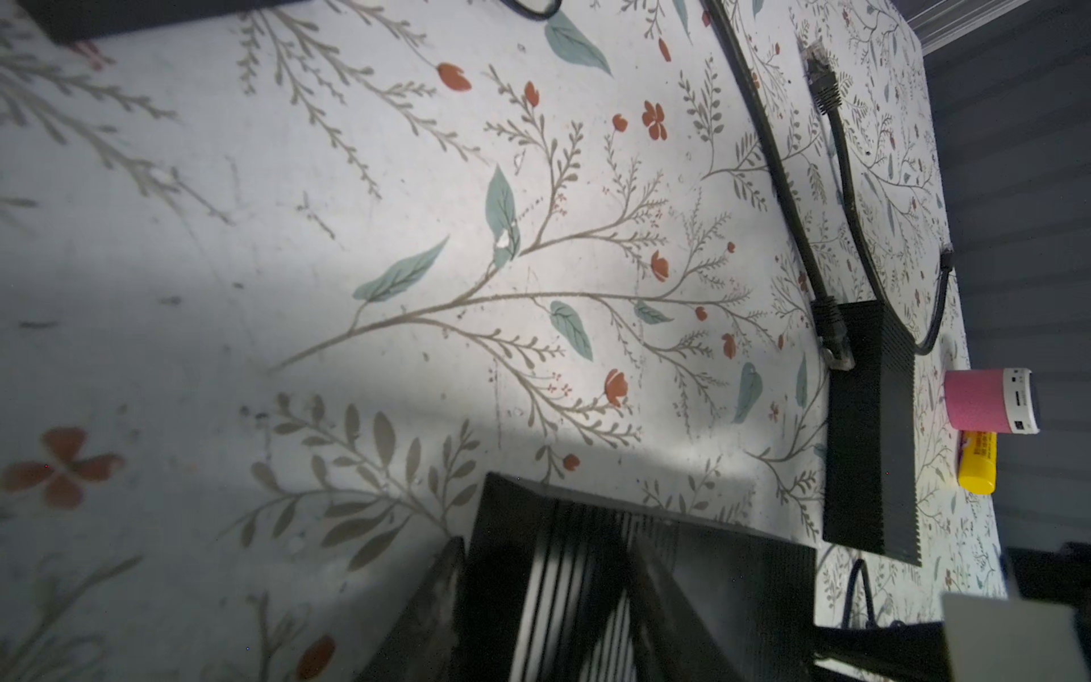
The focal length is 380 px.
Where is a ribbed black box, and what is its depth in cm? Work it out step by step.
Location: (869, 515)
Edge pixels: (864, 302), (871, 552)
Span in pixels = sqrt((871 - 864)^2 + (552 - 302)^2) = 250 px
Physical span: about 13.6 cm
Distance from the camera = focal length * physical span / span in pixels = 380 * 13.6 / 250 = 20.7 cm
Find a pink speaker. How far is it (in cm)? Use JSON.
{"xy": [990, 396], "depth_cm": 38.4}
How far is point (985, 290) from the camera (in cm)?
51.4
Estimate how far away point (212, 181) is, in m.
0.078
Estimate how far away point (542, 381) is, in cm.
12.0
